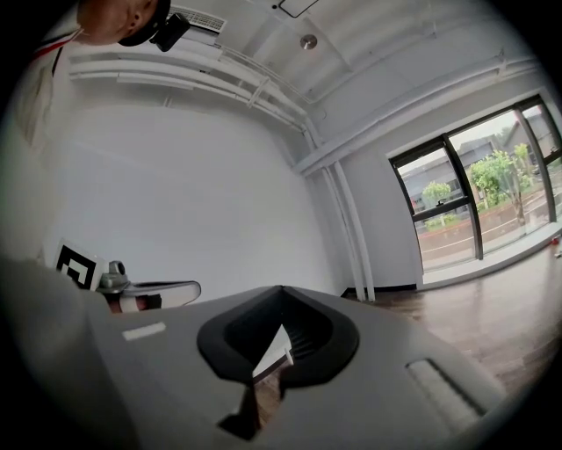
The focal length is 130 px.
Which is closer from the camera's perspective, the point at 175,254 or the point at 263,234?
the point at 175,254

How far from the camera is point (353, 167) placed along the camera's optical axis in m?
1.540

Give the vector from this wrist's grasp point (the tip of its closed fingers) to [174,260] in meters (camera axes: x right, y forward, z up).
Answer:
(-0.661, 0.553, -0.177)

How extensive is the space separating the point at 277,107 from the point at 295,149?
765 millimetres

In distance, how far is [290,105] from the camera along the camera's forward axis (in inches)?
51.91

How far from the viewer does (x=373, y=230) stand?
4.723ft

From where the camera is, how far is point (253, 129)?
1.489 metres

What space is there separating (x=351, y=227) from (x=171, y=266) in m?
1.810

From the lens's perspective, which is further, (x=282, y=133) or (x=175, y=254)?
(x=282, y=133)

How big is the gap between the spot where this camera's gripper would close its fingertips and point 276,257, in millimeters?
1092

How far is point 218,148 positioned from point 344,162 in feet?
5.058

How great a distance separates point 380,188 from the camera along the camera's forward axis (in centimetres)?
134.8

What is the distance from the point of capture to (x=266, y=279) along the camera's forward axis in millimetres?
1037

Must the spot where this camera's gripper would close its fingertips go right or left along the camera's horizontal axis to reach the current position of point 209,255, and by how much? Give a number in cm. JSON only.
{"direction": "left", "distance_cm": 49.3}

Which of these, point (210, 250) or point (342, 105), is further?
point (342, 105)

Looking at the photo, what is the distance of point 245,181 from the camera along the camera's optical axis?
1.188 m

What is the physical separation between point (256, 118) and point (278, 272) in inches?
81.07

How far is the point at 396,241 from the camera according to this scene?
4.143 feet

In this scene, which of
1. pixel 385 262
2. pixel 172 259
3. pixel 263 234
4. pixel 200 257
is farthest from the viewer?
pixel 385 262

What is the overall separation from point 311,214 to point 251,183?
880mm

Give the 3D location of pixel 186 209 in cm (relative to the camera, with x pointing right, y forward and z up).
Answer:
(-66.5, 78.8, 9.2)

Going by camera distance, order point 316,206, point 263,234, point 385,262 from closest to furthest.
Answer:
point 263,234 → point 385,262 → point 316,206

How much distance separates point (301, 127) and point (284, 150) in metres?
0.477

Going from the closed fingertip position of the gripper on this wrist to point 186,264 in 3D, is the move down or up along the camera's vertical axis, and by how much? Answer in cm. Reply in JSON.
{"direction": "down", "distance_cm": 20.4}

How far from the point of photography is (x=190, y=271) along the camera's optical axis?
704 mm

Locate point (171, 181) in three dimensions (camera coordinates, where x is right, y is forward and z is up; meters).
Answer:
(-0.796, 0.755, 0.296)

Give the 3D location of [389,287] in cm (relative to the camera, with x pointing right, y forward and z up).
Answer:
(138.6, 135.6, -84.9)
